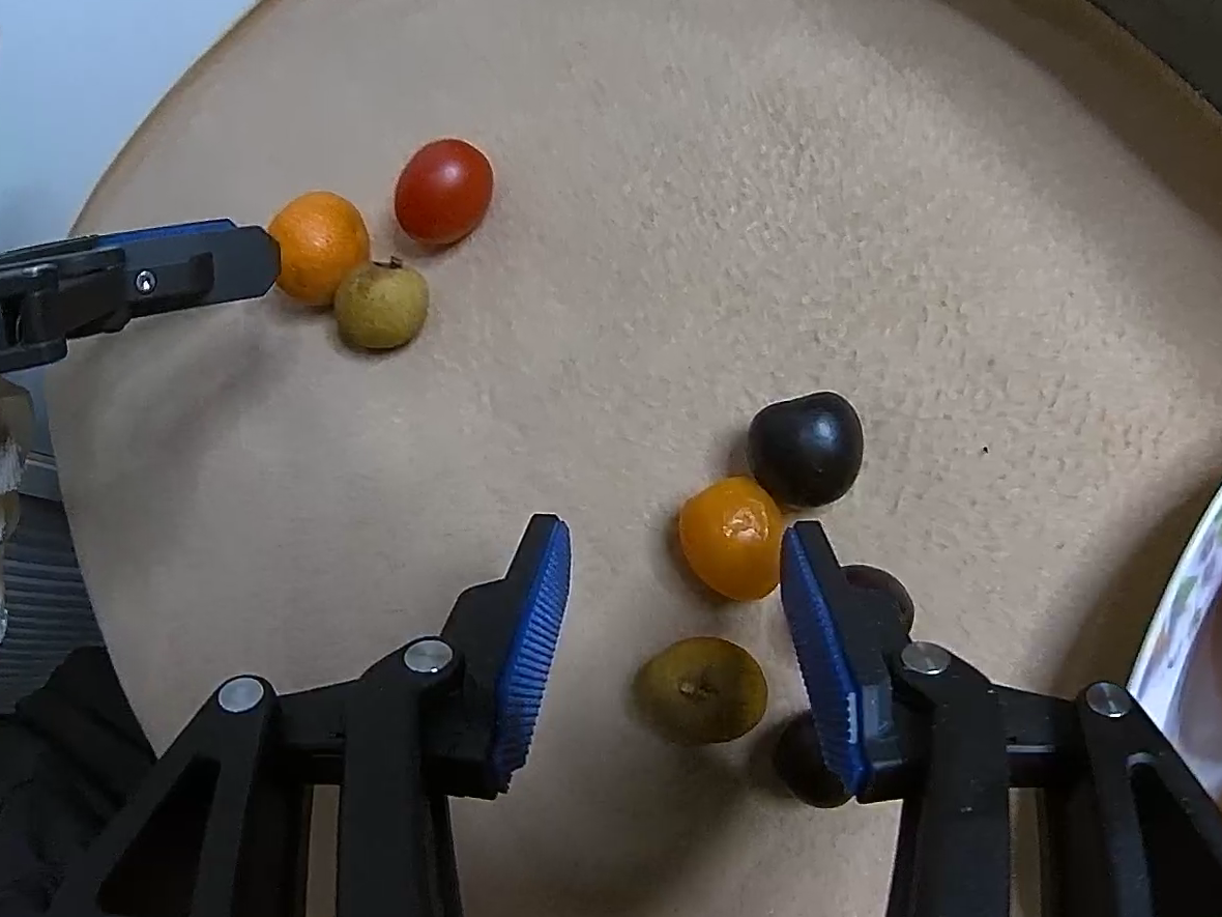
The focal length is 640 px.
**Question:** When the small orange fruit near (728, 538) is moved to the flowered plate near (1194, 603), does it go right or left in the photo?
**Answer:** Right

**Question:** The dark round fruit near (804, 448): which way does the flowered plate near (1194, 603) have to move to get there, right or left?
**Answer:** Left

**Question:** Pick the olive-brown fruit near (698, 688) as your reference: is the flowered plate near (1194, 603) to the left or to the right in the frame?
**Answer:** Right

